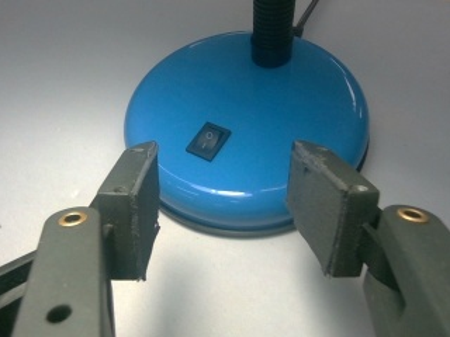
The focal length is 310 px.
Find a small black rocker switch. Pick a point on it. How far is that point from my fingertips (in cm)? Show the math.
Where the fingertips would meet: pixel (225, 191), depth ≈ 11.2 cm
Small black rocker switch: pixel (210, 141), depth ≈ 15.7 cm
Ahead = object depth - fingertip depth = 15.7 - 11.2 = 4.5 cm
Right of the fingertips ≈ -0.4 cm
Down from the fingertips ≈ -2.3 cm
Straight-line distance = √(ahead² + right² + down²) = √(4.5² + (-0.4)² + (-2.3)²) = 5.1 cm
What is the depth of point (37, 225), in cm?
17.1
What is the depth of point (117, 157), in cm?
19.0
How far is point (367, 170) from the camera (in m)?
0.165
